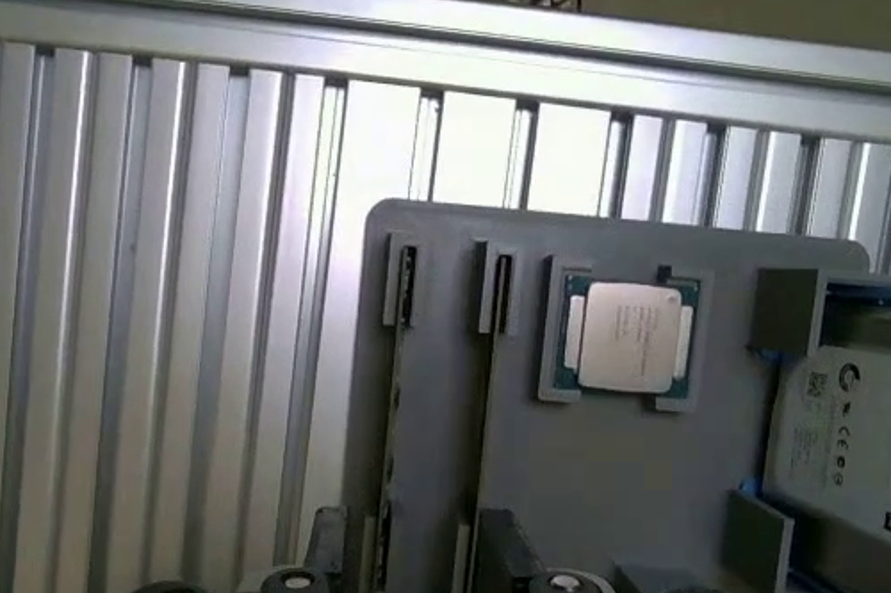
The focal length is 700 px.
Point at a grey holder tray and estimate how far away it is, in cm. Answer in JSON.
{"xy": [613, 478], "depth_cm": 29.1}
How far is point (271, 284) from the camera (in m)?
0.296
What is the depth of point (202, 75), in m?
0.289
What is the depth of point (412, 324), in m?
0.266
